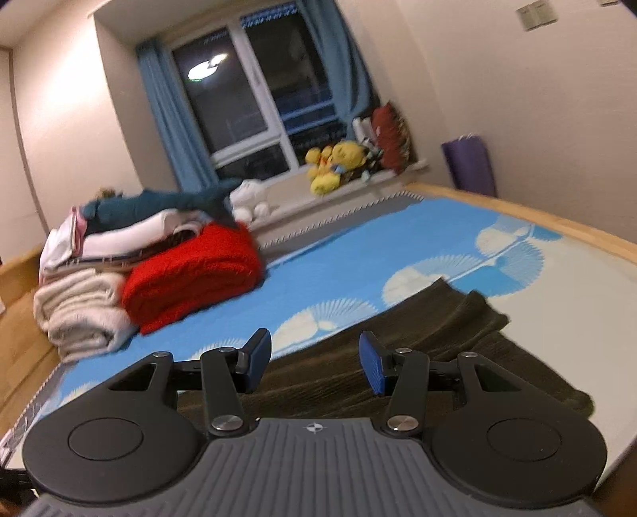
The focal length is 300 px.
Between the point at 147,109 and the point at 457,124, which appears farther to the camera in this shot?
the point at 147,109

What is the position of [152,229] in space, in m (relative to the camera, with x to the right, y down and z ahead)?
(-0.652, -0.152, 1.049)

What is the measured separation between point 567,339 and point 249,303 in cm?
91.4

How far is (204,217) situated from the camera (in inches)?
48.13

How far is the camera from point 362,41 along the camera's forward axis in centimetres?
138.3

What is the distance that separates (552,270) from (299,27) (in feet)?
8.296

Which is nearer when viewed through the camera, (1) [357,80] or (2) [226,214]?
(2) [226,214]

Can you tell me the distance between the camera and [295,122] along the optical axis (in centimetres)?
218.8

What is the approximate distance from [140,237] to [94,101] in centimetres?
101.7

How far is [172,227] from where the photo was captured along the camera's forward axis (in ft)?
3.619

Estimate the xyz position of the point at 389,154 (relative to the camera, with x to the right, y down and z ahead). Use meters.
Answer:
(0.401, -0.622, 1.526)

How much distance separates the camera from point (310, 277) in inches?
39.91

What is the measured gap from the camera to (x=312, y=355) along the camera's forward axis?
60.8 cm

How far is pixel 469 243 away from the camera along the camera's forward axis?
78.2cm

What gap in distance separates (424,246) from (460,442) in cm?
89.8

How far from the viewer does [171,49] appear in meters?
1.770

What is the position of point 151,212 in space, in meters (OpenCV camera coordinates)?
(-0.720, -0.241, 1.139)

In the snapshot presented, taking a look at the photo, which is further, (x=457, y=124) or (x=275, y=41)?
(x=275, y=41)

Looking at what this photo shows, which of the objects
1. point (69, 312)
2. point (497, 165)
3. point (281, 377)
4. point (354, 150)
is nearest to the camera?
point (281, 377)

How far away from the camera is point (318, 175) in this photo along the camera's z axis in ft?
5.312

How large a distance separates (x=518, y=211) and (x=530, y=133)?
1.581 ft

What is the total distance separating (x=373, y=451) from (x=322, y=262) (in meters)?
1.036

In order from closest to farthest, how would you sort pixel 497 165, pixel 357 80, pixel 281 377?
pixel 281 377 < pixel 497 165 < pixel 357 80
